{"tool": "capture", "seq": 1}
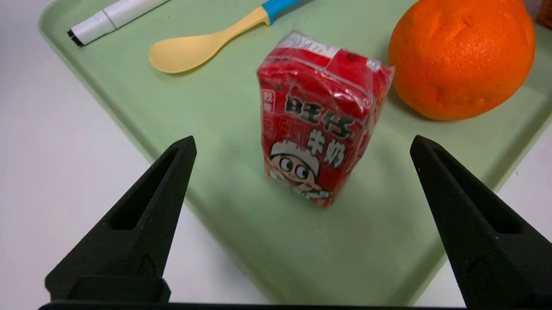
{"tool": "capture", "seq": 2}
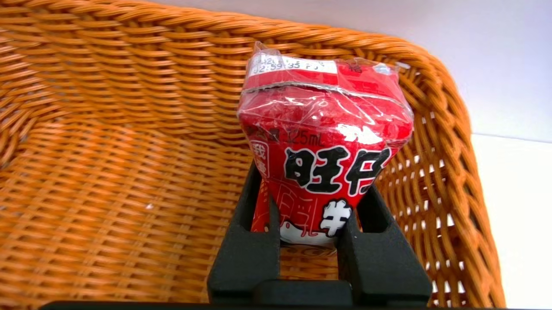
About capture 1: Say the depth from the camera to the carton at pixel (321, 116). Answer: 11.1 centimetres.
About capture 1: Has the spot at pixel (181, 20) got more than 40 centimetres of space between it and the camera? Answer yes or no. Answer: No.
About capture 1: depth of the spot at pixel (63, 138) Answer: 21.4 centimetres.
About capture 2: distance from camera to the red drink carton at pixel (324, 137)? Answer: 6.5 centimetres.
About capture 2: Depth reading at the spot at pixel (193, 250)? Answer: 16.8 centimetres.
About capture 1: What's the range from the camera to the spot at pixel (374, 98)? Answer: 10.2 centimetres.
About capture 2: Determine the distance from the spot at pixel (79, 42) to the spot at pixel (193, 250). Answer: 14.0 centimetres.
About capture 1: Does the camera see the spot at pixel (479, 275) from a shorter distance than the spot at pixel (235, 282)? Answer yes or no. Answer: Yes.
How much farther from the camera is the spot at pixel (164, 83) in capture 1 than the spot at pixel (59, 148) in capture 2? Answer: 3.5 centimetres.
